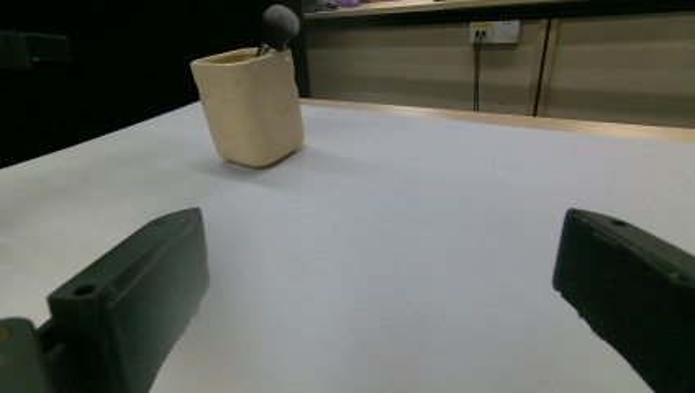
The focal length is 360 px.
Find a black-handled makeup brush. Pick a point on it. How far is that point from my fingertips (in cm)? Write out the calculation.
Where the fingertips would meet: at (375, 216), depth: about 11.2 cm
Black-handled makeup brush: at (281, 20), depth: about 33.4 cm
Ahead = object depth - fingertip depth = 33.4 - 11.2 = 22.2 cm
Right of the fingertips: about -7.1 cm
Down from the fingertips: about -17.2 cm
Distance = sqrt(ahead^2 + right^2 + down^2) = sqrt(22.2^2 + (-7.1)^2 + (-17.2)^2) = 29.0 cm
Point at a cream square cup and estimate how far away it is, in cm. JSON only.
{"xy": [245, 82], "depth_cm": 32.7}
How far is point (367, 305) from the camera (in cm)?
20.3
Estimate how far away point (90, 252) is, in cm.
27.6
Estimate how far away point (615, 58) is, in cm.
116.7
